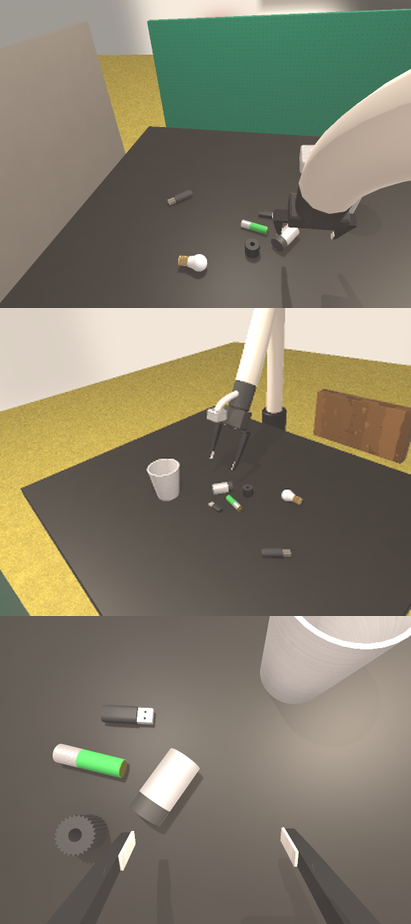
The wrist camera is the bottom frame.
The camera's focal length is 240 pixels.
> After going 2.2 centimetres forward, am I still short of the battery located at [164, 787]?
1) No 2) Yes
2
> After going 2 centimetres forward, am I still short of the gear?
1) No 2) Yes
2
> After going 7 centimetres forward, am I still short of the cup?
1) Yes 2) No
2
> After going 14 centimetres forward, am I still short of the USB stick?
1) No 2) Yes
1
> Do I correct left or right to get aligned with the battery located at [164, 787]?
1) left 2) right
1
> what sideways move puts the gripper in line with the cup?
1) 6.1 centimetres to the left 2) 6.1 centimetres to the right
2
